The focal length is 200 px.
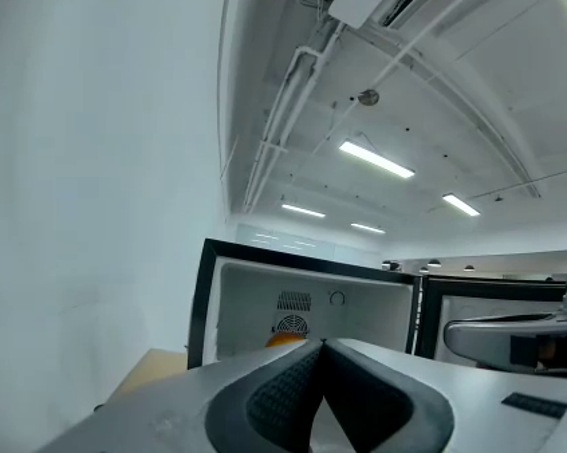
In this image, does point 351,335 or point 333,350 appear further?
point 351,335

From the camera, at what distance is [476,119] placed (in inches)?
63.78

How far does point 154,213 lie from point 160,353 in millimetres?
579

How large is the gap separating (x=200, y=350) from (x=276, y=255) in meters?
0.18

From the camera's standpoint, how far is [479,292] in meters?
0.23

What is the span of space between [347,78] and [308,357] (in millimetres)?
2732

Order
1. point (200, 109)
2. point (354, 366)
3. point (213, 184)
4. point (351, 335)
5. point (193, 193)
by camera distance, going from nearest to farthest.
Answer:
1. point (354, 366)
2. point (351, 335)
3. point (200, 109)
4. point (193, 193)
5. point (213, 184)

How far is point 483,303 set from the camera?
0.739 feet

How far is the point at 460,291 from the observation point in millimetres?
258

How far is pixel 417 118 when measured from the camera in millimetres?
2103

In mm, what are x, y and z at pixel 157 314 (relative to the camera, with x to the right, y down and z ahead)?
(-604, 399, 848)

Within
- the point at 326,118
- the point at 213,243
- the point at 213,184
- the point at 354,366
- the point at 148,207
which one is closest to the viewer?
the point at 354,366

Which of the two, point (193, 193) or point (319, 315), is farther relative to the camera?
point (193, 193)

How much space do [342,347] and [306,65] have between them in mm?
1924

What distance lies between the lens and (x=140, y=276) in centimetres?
64.7

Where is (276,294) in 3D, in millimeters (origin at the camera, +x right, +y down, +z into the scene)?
(-19, 166, 484)

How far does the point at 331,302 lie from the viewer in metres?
0.51

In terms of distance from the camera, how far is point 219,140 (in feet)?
4.99

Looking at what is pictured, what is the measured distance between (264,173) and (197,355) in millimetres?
3165

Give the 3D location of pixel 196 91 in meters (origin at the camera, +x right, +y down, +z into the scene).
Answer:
(-0.378, -0.562, 0.756)

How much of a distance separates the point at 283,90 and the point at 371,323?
1866mm

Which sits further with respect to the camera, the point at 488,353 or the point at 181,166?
the point at 181,166

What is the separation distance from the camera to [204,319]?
0.26 meters
